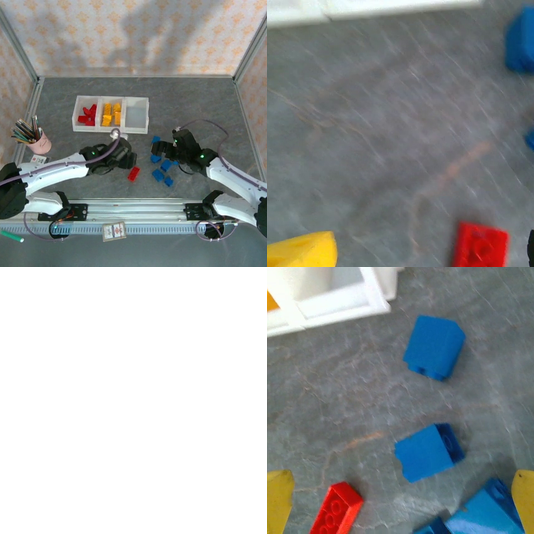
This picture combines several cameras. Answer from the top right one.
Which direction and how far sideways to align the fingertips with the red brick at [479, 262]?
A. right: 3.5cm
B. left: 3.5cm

A

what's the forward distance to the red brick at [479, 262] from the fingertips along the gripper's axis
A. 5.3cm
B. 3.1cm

A

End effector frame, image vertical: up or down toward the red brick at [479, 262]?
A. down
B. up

A

